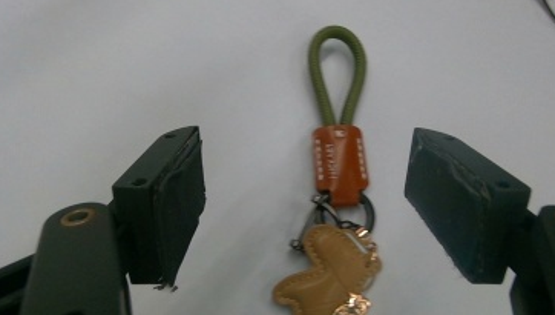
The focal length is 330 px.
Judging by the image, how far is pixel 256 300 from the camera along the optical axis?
14.7 centimetres

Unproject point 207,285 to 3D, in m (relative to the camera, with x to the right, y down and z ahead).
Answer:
(-0.031, 0.056, 0.148)

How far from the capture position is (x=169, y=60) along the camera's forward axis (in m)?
0.193

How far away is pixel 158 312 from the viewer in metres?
0.143

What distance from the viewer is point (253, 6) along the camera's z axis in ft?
0.694

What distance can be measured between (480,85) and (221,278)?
0.605 feet

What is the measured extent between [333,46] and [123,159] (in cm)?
13.5

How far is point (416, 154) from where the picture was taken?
3.94 inches

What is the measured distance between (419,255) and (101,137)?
0.554 ft

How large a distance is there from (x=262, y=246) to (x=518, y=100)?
0.572 ft

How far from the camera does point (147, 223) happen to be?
73 millimetres

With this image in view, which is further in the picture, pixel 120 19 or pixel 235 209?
pixel 120 19

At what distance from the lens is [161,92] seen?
184mm

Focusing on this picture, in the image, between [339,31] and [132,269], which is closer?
[132,269]

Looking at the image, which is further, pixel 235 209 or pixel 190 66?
pixel 190 66

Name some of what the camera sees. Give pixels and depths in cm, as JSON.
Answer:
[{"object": "green loop keychain", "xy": [336, 185], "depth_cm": 15.9}]

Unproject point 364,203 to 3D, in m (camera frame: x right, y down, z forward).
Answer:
(0.042, 0.022, 0.161)

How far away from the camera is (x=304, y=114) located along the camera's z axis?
184mm
